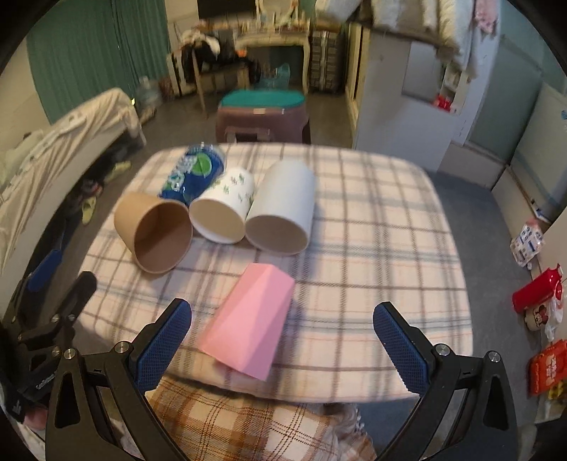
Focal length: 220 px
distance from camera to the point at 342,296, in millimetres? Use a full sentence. The point at 342,296 appears at a camera distance of 225 millimetres.
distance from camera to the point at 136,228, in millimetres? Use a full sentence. The point at 136,228 appears at a camera distance of 184 millimetres.
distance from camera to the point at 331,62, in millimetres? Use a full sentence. The point at 331,62 appears at a camera distance of 1554 millimetres.
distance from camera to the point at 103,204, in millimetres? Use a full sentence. The point at 103,204 appears at a camera distance of 1073 millimetres.
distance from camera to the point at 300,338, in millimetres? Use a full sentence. The point at 300,338 appears at a camera distance of 201 millimetres.
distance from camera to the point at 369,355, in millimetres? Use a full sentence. The point at 369,355 appears at a camera distance of 185 millimetres.
